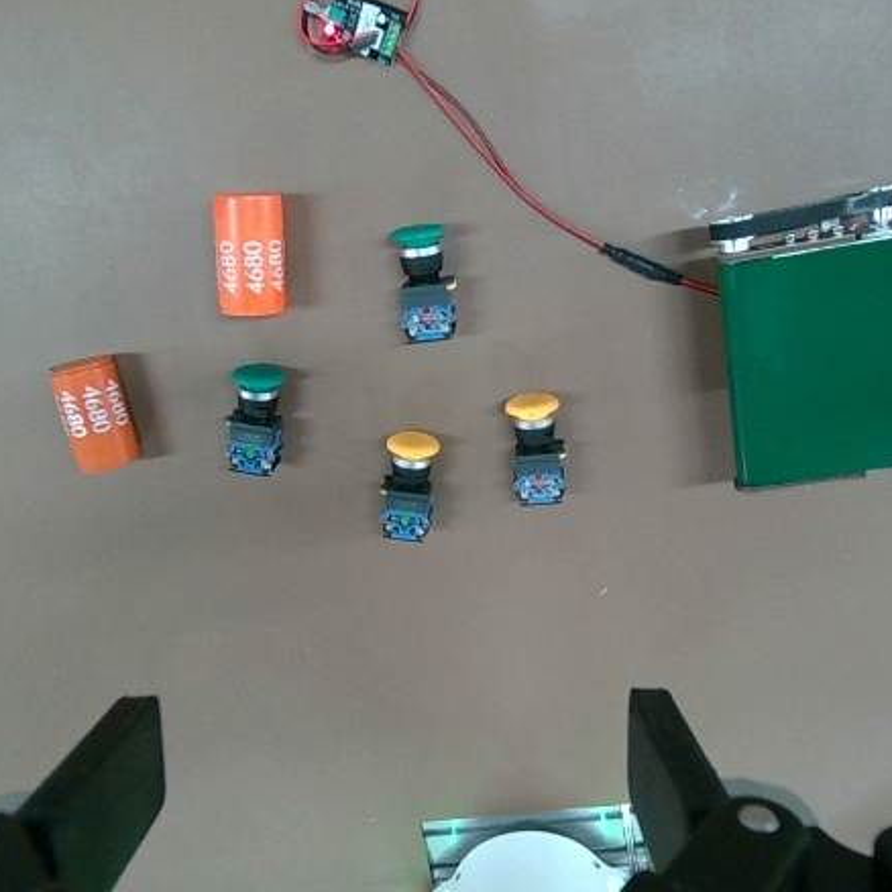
Q1. Taking min over x of the image's centre point and the green-capped button @ [261, 377], which would be picked, the centre or the object?
A1. the object

Q2. Splitting the image down the middle, would the left piece hold more or less of the green-capped button @ [261, 377] than the right piece?
A2. more

